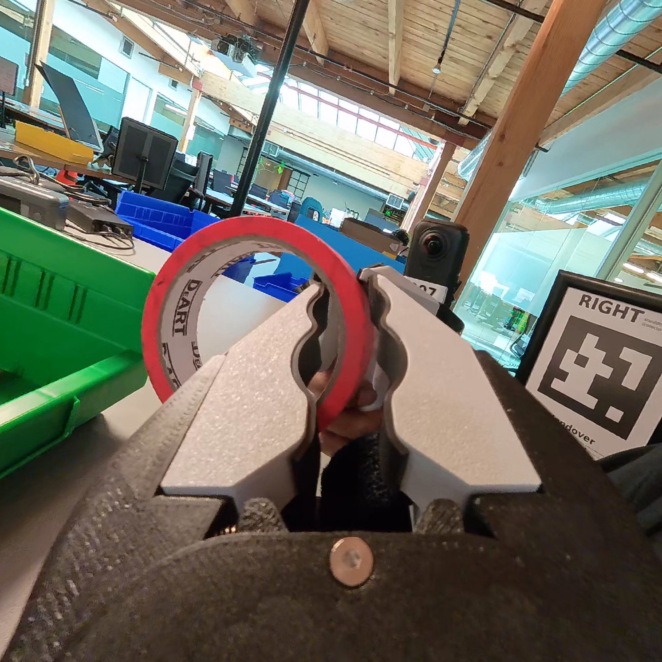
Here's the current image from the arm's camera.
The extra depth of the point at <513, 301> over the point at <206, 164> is 155 cm.
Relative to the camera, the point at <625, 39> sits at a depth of 197 cm.
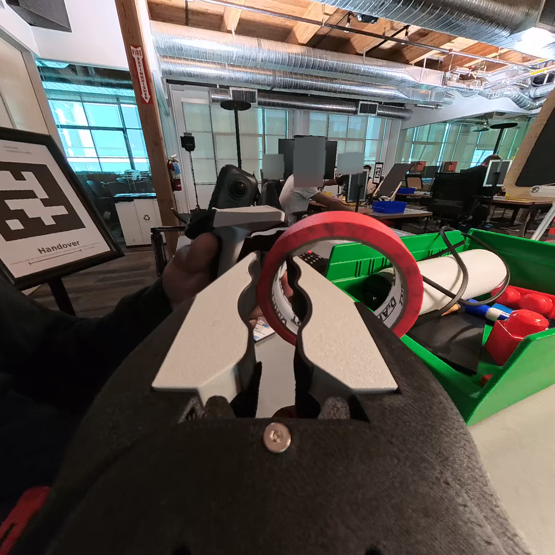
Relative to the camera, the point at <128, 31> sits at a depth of 211 cm.
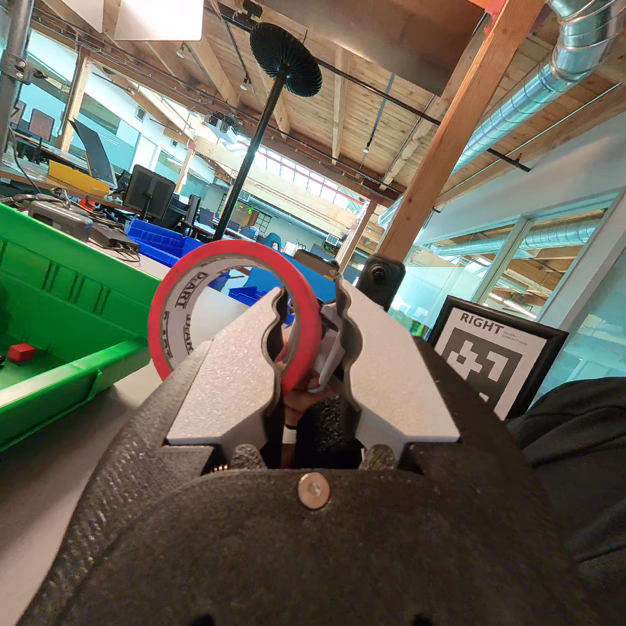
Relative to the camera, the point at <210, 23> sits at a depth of 366 cm.
